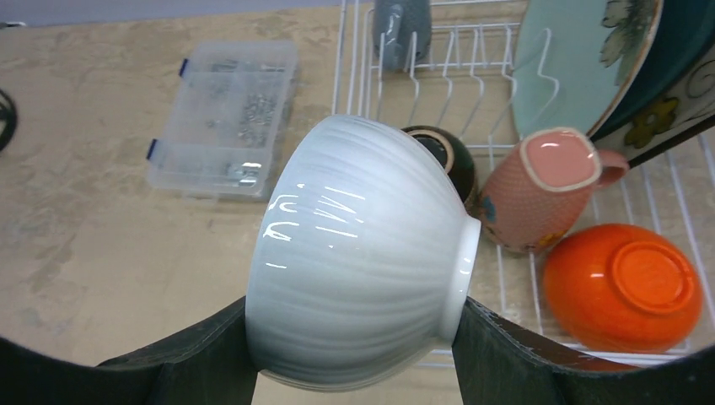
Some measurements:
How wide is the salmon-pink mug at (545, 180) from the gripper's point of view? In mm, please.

About 71 mm

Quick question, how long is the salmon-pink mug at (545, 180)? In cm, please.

About 11.3 cm

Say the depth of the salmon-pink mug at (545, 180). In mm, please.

About 247 mm

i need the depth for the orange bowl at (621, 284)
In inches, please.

About 10.2 in

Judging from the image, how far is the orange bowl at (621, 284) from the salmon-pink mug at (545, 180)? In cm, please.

About 9.6 cm

